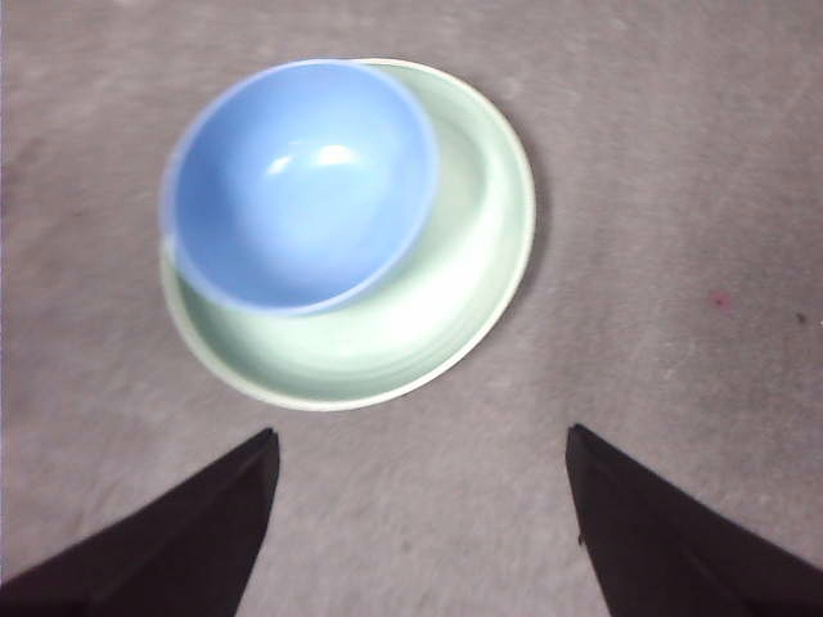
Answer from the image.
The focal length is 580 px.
Where does the blue bowl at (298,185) sit laterally compared with the fingertips? Roughly is fine. Use a full sentence.

Centering the tool tip on the blue bowl calls for a sideways translation of 0.07 m left.

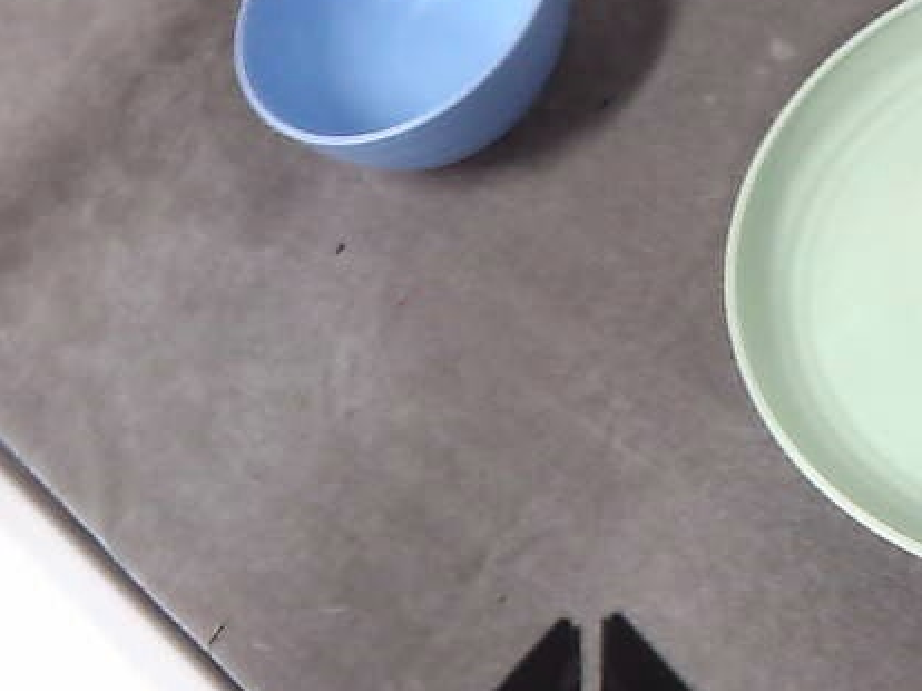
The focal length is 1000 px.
Where does the blue bowl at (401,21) sit laterally compared with the fingertips? Roughly is fine. Use a full sentence.

Centering the tool tip on the blue bowl calls for a sideways translation of 0.08 m left.

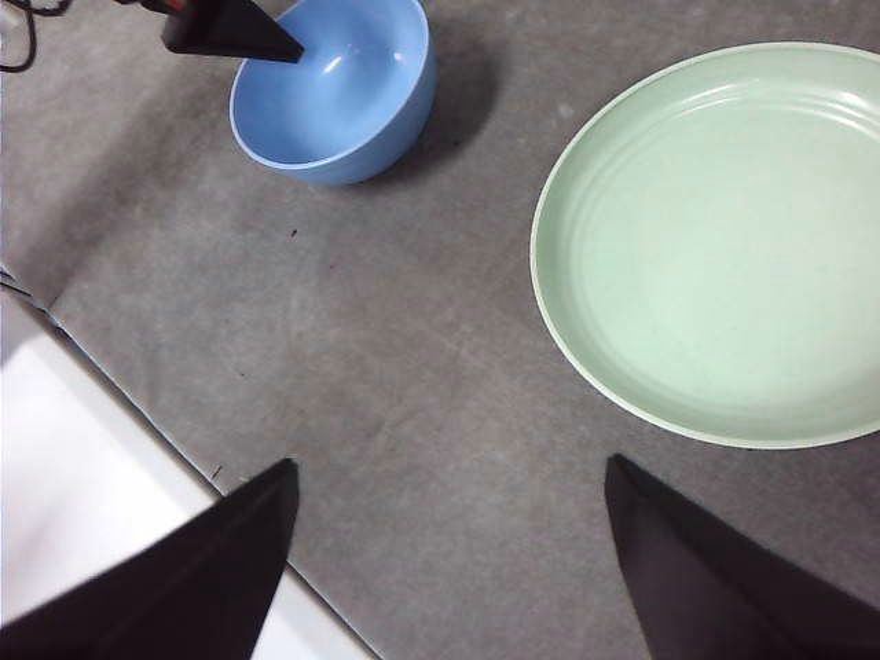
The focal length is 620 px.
Where does the green plate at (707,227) sit laterally compared with the fingertips? Roughly is fine. Use a full sentence.

Centering the tool tip on the green plate calls for a sideways translation of 0.13 m right.

